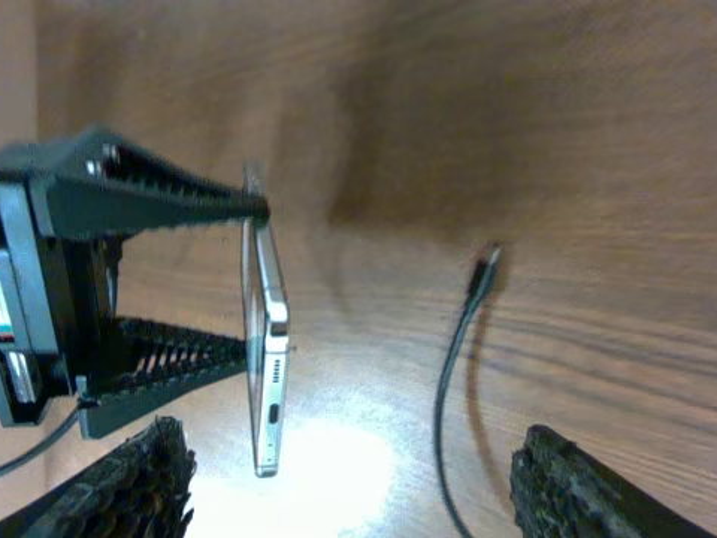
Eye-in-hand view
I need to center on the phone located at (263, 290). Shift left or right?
Left, no doubt.
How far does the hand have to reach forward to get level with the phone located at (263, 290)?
About 6.3 cm, forward only.
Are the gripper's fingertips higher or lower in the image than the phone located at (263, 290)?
In the image, the gripper's fingertips appear lower than the phone located at (263, 290).
